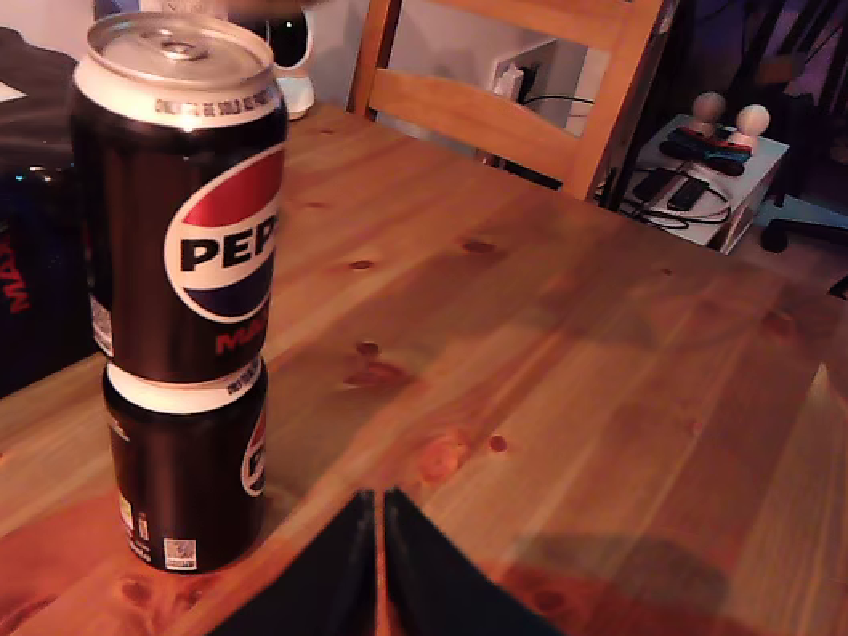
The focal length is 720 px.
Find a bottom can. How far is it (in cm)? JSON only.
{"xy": [188, 442], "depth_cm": 27.8}
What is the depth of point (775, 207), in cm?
249.7
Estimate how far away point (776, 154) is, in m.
1.833
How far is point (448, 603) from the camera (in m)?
0.089
